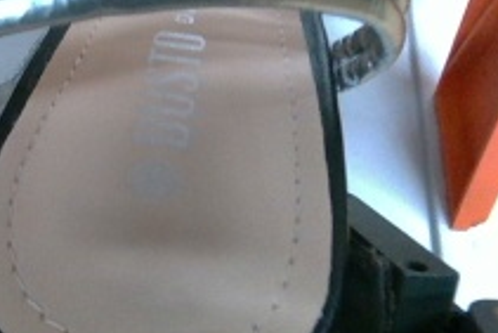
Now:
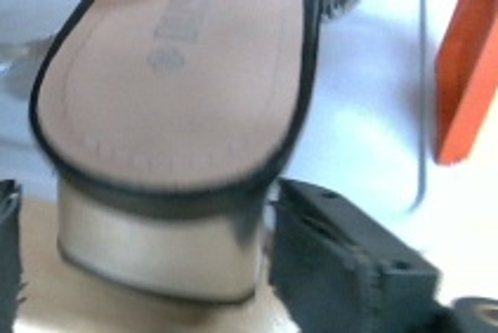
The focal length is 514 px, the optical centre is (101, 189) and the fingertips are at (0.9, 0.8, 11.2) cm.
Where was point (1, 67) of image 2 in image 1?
out of view
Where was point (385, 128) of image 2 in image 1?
[385, 183]
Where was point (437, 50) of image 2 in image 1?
[437, 86]
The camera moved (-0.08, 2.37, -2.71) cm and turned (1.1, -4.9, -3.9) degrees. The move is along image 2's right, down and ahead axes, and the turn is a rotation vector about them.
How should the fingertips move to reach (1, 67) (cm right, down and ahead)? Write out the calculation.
Same point in image 1: out of view, so can't triangulate
Depth: about 17.3 cm
Right of the camera = (x - centre x) * depth / focal length = (1 - 101) * 17.3 / 514 = -3.4 cm
Down from the camera = (y - centre y) * depth / focal length = (67 - 189) * 17.3 / 514 = -4.1 cm
From the fingertips = (right, down, depth) - fingertips = (-3.4, -4.1, 17.3) - (0.9, 0.8, 11.2) = (-4.3, -4.9, 6.1) cm
Between the fingers? no
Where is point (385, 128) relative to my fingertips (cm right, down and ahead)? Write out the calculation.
Same point in image 1: (385, 183)
Lens distortion: small
With the camera's turn undone = (385, 183) rotated by (-1.1, 4.9, 3.9) degrees = (445, 215)
Disparity in y = 215 - 128 = 87 px
Pixels from centre = 215 - 189 = 26 px
Depth = (focal length * move down - pixels from centre * move ahead) / disparity = (514 * 2.37 - 26 * (-2.71)) / 87 = (1218.18 - (-70.46)) / 87 = 1288.64 / 87 = 14.8 cm
Right of the camera = (x - centre x) * depth / focal length = (385 - 101) * 14.8 / 514 = 8.2 cm
Down from the camera = (y - centre y) * depth / focal length = (128 - 189) * 14.8 / 514 = -1.8 cm
From the fingertips = (right, down, depth) - fingertips = (8.2, -1.8, 14.8) - (0.9, 0.8, 11.2) = (7.3, -2.6, 3.6) cm
Between the fingers? no
